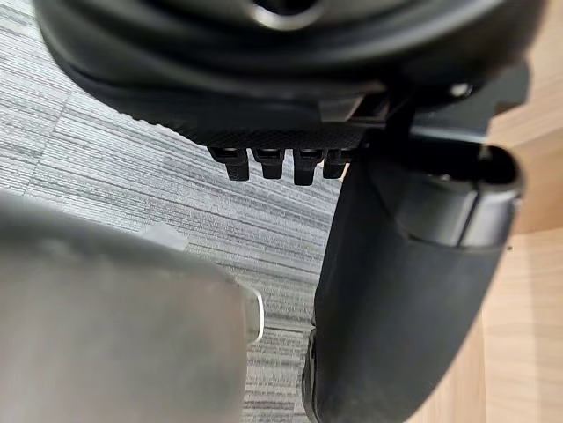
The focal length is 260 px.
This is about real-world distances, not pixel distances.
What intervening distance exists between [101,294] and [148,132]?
0.468m

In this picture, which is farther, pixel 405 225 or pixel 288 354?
pixel 288 354

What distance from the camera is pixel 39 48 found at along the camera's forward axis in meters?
0.412

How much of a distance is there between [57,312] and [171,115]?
0.081 meters

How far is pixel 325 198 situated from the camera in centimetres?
61.3

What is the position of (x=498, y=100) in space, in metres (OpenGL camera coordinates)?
(0.036, 0.022, -0.046)

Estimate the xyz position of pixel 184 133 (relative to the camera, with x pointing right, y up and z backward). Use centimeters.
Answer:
(-2.7, 2.2, -6.5)

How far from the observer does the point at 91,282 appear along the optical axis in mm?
74

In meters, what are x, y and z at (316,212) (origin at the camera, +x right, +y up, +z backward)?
(0.051, 0.026, -0.593)

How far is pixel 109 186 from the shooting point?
16.62 inches

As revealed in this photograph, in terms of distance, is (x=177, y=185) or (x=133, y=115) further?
(x=177, y=185)

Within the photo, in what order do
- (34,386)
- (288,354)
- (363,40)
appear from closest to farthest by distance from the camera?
1. (363,40)
2. (34,386)
3. (288,354)

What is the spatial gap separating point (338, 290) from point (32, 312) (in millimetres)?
96

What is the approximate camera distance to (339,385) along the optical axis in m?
0.064

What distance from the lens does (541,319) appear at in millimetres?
530

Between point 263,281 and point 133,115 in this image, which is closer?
point 133,115

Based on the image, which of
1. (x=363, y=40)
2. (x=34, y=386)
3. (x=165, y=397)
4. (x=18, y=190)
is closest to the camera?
(x=363, y=40)

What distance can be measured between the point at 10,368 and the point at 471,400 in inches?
29.56

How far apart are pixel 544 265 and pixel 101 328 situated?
2.449 ft

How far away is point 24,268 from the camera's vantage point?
0.198 ft

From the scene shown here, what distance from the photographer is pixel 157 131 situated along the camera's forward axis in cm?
47.1

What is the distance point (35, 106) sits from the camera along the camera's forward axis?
0.397 meters

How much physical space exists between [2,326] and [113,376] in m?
0.037
